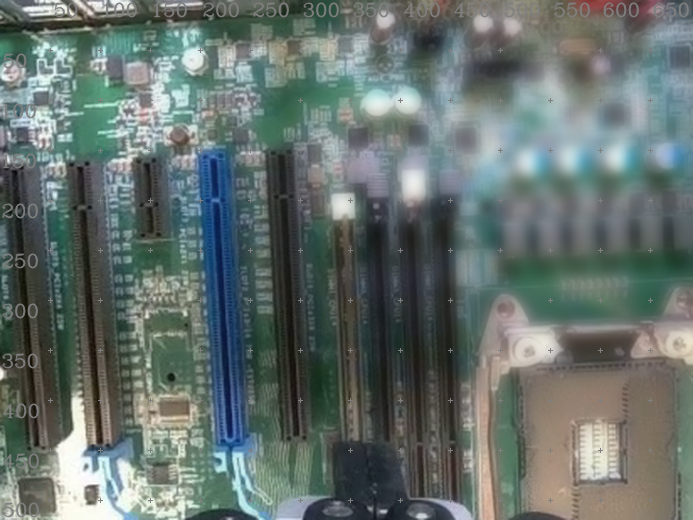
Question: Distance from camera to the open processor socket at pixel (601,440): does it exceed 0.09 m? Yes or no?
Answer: Yes.

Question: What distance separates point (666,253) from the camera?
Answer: 0.214 m.

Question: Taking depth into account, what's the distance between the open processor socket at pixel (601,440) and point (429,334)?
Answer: 0.065 m.

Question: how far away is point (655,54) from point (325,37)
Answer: 0.103 m.

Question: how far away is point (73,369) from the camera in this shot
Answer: 0.210 m.

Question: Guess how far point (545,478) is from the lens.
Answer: 0.214 m.

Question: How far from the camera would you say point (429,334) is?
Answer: 0.211 m.

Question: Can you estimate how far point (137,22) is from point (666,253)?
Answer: 0.183 m.

